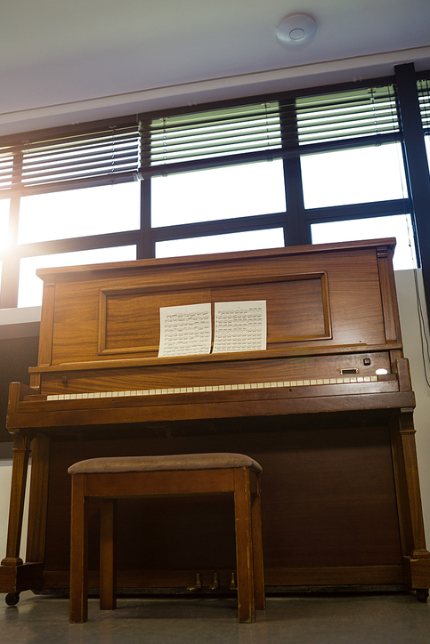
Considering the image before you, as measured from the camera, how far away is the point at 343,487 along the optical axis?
243 cm

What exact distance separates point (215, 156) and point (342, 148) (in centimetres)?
82

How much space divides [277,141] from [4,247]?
195cm

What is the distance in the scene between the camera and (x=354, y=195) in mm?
3559

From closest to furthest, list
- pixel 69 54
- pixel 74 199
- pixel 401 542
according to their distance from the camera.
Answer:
1. pixel 401 542
2. pixel 69 54
3. pixel 74 199

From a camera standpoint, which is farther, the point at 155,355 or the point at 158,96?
the point at 158,96

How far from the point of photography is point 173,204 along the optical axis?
379 cm

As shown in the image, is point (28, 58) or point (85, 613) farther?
point (28, 58)

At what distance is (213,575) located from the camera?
2380mm

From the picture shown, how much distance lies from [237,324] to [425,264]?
4.07 feet

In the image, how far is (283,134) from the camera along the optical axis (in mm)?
3673

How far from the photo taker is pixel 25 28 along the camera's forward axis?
3175 millimetres

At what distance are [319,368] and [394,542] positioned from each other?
2.51 ft

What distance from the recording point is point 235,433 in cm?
254

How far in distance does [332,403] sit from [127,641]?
1.03m

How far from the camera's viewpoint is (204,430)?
2489mm

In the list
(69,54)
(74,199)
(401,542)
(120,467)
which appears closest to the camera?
(120,467)

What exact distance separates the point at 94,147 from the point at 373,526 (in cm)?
292

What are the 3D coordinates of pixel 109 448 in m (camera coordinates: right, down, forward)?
(-0.48, 0.58, 2.63)

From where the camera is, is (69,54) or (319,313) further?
(69,54)

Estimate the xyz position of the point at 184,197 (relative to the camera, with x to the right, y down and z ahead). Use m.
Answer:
(-0.20, -0.81, 3.79)

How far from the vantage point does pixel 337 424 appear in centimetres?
246

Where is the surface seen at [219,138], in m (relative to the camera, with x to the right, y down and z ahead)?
(0.03, -1.19, 3.74)
